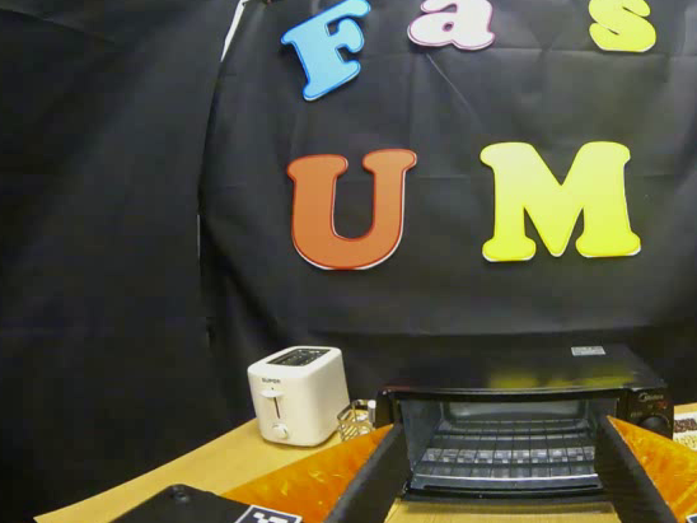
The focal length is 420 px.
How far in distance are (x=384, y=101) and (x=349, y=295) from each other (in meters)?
0.503

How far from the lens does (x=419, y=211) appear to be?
0.821m

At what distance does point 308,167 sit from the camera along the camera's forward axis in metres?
0.932

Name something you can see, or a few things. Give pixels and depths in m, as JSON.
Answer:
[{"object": "black electric oven", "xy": [524, 424], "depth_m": 0.508}]

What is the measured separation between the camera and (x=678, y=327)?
587 millimetres

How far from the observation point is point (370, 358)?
842 millimetres

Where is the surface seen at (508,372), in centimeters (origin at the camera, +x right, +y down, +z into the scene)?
(17.8, 15.0, 43.2)

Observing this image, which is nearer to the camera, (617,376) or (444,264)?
(617,376)

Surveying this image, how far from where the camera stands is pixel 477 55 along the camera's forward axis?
2.606 ft

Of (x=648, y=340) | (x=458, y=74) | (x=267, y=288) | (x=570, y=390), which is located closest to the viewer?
(x=570, y=390)

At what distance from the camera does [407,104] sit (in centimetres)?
85.8

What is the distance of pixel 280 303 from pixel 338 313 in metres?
0.154

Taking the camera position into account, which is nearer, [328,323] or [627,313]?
[627,313]

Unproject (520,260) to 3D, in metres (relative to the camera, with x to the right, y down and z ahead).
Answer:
(0.330, -0.002, 0.731)

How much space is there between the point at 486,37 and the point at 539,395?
0.897m

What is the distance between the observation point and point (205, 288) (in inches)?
40.24

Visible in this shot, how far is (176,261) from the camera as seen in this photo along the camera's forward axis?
96.7 cm

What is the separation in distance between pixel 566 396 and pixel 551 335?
16.04 inches
